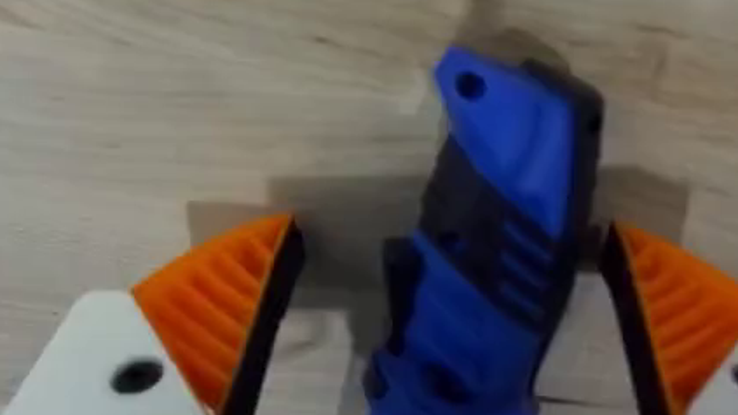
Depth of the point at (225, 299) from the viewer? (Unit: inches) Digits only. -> 7.0
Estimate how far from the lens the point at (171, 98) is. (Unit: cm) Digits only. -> 19.0
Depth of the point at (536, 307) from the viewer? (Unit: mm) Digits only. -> 168
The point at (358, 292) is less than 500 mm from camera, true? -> Yes
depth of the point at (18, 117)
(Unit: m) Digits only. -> 0.196
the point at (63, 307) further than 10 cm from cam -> Yes
